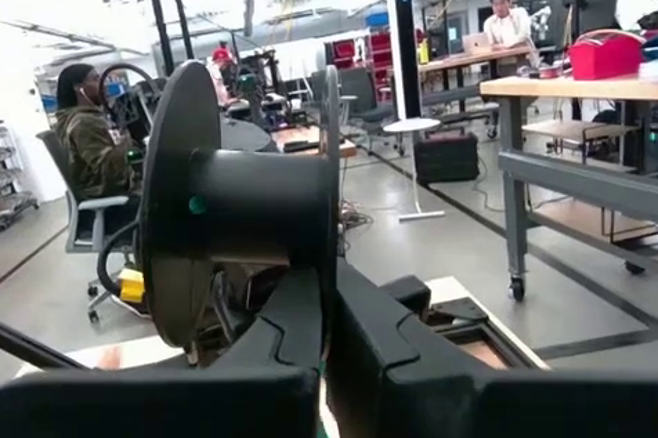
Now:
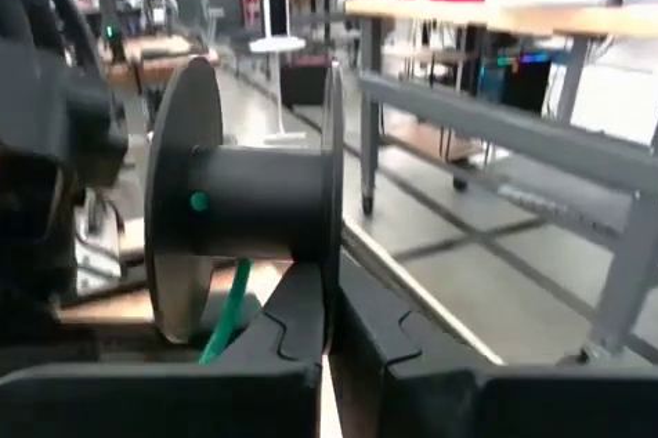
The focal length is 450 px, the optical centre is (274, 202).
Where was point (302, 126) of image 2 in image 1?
[439, 203]
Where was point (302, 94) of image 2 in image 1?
[437, 170]
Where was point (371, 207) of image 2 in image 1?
[522, 291]
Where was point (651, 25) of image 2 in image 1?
out of view
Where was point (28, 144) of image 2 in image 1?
moved
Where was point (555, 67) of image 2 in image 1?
out of view
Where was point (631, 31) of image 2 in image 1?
out of view
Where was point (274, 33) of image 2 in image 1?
[407, 115]
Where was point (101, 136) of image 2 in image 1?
moved
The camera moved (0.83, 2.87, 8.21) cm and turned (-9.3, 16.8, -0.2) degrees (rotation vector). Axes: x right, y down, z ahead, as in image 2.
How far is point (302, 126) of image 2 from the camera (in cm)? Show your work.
Same point in image 1: (439, 203)
Lens distortion: small
Without the rotation = (439, 203) rotated by (9.3, -16.8, 0.2) degrees = (301, 131)
Disparity in y = 131 - 126 = 5 px, too small to triangulate
Depth ≈ 366.0 cm
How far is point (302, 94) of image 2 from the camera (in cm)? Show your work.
Same point in image 1: (437, 170)
Lens distortion: small
Without the rotation = (437, 170) rotated by (9.3, -16.8, 0.2) degrees = (301, 99)
Disparity in y = 99 - 94 = 5 px, too small to triangulate
Depth ≈ 420.0 cm
